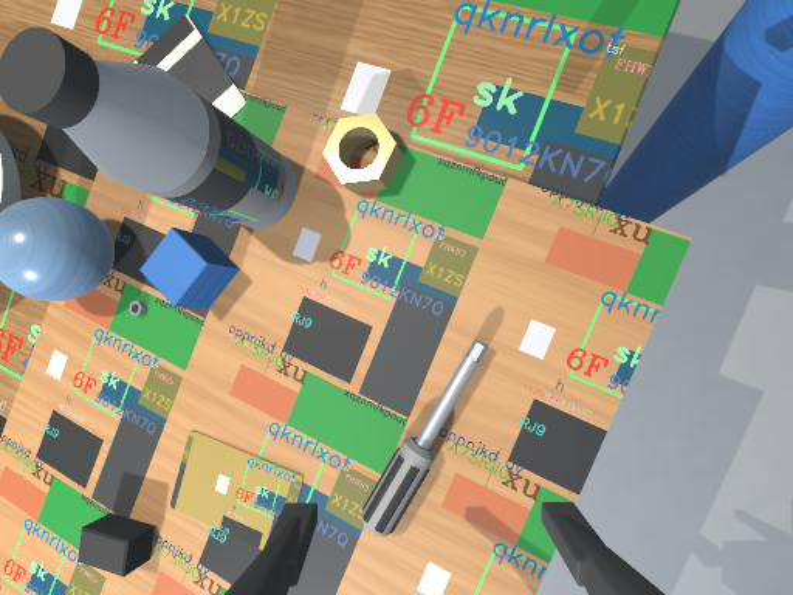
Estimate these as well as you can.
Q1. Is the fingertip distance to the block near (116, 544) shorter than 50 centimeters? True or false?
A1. True

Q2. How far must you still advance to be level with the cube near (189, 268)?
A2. Roughly 12.0 centimeters

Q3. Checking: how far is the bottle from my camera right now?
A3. Roughly 18.1 centimeters

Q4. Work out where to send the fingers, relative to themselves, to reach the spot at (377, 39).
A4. 2.4 centimeters left, then 22.6 centimeters up, then 14.5 centimeters forward

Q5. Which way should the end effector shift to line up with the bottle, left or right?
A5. Left

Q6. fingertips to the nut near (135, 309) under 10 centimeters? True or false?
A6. False

